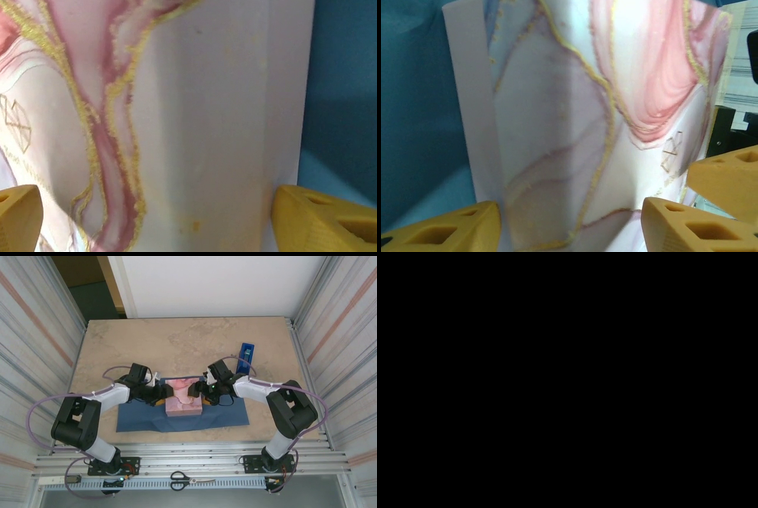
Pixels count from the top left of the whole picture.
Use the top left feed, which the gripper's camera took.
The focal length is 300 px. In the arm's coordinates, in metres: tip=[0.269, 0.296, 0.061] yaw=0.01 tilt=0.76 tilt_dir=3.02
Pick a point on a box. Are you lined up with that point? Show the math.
Box: at (164, 46)
Spot straight below the gripper: (157, 199)
Error right in the image ≈ 0.019 m
Error up in the image ≈ 0.054 m
Image right, in the arm's axes = (cos(yaw), sin(yaw)) = (cos(0.01), sin(0.01)) = (1.000, 0.010)
Image up, in the arm's axes = (-sin(yaw), cos(yaw)) = (-0.010, 1.000)
Move = error right × image right + error up × image up = 0.019 × (1.000, 0.010) + 0.054 × (-0.010, 1.000) = (0.018, 0.054) m
Target = tip + move = (0.269, 0.296) + (0.018, 0.054) = (0.287, 0.350) m
Distance to move = √(0.018² + 0.054²) = 0.057 m
Lined up (within 0.02 m)? 0.057 ≥ 0.02, so no
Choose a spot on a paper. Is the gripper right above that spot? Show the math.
Paper: at (218, 92)
Spot straight below the gripper: (157, 199)
Error right in the image ≈ 0.023 m
Error up in the image ≈ 0.044 m
Image right, in the arm's axes = (cos(yaw), sin(yaw)) = (cos(0.01), sin(0.01)) = (1.000, 0.010)
Image up, in the arm's axes = (-sin(yaw), cos(yaw)) = (-0.010, 1.000)
Move = error right × image right + error up × image up = 0.023 × (1.000, 0.010) + 0.044 × (-0.010, 1.000) = (0.023, 0.044) m
Target = tip + move = (0.269, 0.296) + (0.023, 0.044) = (0.292, 0.340) m
Distance to move = √(0.023² + 0.044²) = 0.050 m
Lined up (within 0.02 m)? 0.050 ≥ 0.02, so no
